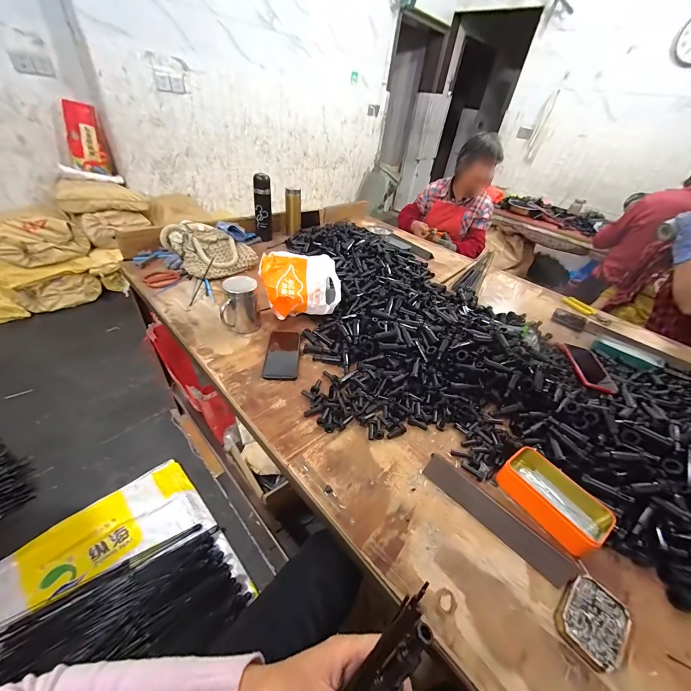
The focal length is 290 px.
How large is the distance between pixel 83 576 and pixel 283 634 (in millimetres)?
910

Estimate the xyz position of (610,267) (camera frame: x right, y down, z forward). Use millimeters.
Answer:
(1268, -374, 1412)

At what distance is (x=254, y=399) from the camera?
582mm

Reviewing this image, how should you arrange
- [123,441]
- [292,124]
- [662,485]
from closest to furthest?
[662,485], [123,441], [292,124]

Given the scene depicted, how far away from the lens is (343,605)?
39.5 cm

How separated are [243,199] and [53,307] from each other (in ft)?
4.827

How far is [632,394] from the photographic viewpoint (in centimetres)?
64.1

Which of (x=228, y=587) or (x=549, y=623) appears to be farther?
(x=228, y=587)

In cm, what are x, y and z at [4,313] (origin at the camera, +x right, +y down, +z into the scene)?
(-182.5, -16.9, 157.8)

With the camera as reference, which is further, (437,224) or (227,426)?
(437,224)

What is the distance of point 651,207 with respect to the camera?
4.195 ft

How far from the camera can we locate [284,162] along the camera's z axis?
2492 mm

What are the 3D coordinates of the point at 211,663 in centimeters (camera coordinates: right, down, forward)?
(-12.9, 30.5, 28.3)

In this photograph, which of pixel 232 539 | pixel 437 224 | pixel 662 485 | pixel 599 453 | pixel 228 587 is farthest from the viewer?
pixel 437 224

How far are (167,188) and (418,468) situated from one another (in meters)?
2.495

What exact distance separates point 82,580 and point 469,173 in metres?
2.032

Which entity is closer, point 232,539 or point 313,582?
point 313,582

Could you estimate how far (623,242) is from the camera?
4.491 ft

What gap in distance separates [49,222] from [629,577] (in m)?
2.464

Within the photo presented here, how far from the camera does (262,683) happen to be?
10.21 inches

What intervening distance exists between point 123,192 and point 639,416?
2.547 metres

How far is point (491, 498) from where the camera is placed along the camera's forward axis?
462 mm

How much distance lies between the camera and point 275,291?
702 mm
